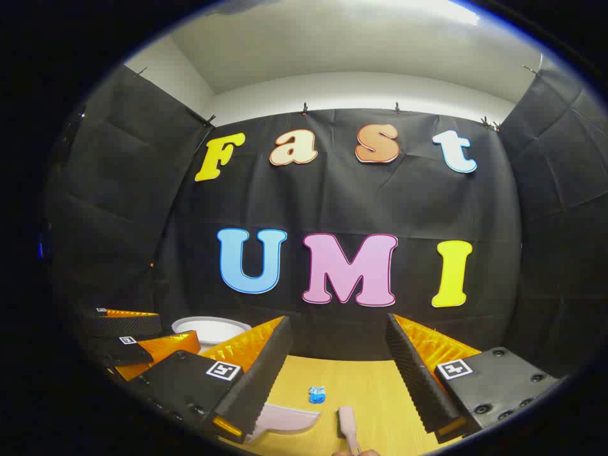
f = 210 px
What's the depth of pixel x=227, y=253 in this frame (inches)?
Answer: 31.2in
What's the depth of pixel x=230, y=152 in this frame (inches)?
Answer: 36.6in
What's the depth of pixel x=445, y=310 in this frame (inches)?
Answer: 21.7in
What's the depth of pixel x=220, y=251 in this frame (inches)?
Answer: 31.5in
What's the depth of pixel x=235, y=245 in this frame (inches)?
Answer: 31.1in
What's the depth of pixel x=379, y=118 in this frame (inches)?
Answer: 32.3in
